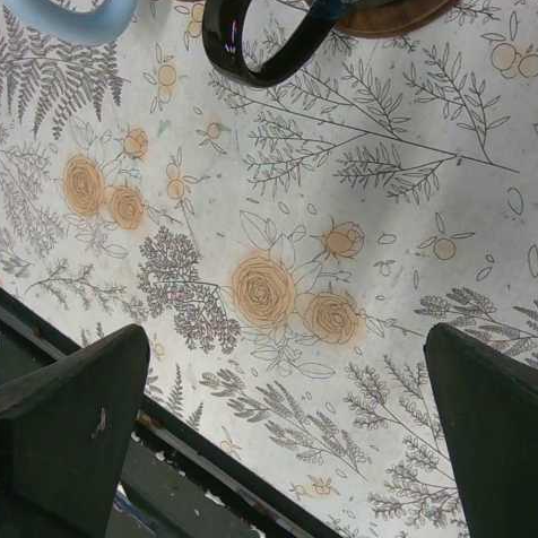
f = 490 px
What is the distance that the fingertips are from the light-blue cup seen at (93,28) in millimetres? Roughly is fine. Approx. 175 mm
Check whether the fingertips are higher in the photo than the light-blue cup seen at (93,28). No
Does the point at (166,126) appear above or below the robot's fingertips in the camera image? Above
